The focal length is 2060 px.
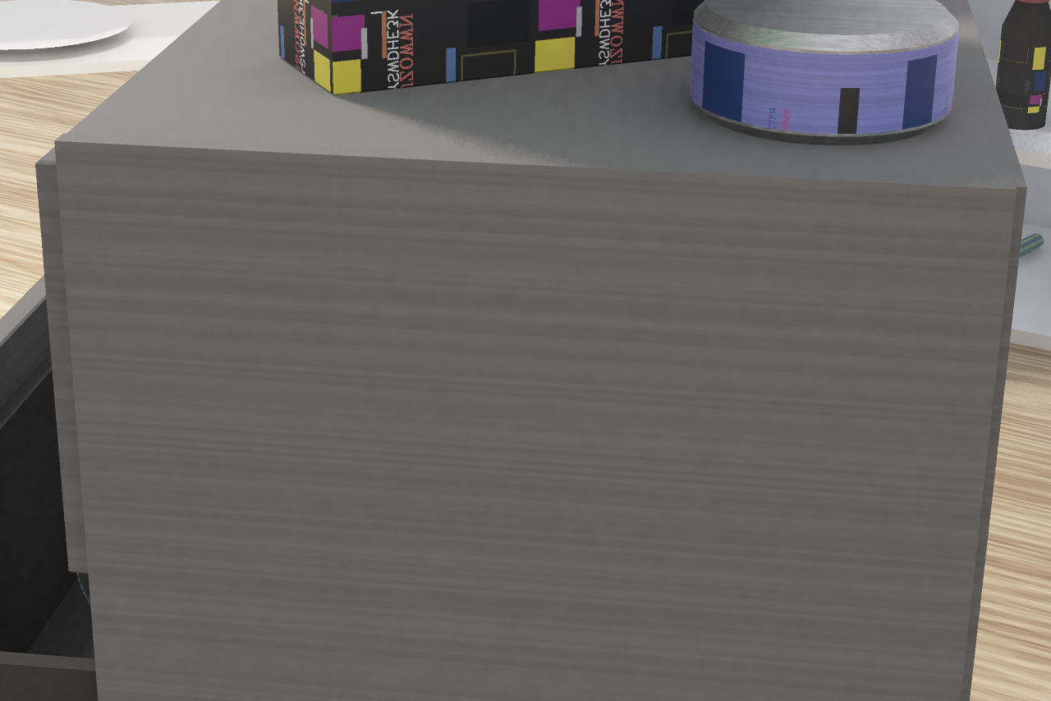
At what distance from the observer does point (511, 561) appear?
0.67m

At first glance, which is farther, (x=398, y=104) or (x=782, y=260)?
(x=398, y=104)

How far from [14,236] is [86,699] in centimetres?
133.1

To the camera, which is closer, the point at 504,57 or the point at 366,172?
the point at 366,172

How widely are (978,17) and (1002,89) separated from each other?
238mm

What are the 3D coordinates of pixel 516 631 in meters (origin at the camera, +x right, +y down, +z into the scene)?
(-0.003, 0.093, 0.679)

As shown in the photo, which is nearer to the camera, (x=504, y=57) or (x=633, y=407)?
(x=633, y=407)

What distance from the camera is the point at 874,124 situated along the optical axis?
63.6 centimetres

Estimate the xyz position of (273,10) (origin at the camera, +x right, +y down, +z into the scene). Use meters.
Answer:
(-0.098, -0.132, 0.798)

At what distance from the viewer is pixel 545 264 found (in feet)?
2.06

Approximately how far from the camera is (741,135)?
0.65 meters

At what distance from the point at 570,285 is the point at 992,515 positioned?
915mm

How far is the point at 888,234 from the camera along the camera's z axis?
0.61 metres

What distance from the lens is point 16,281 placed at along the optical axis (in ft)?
6.18

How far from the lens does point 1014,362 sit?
1.74 meters

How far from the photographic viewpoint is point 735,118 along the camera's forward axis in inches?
25.48

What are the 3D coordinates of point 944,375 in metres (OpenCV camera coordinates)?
(0.127, 0.008, 0.626)

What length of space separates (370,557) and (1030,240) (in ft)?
4.55

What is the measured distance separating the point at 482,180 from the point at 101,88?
195.2cm

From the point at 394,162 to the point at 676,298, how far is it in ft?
0.31

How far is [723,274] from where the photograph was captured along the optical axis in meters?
0.62
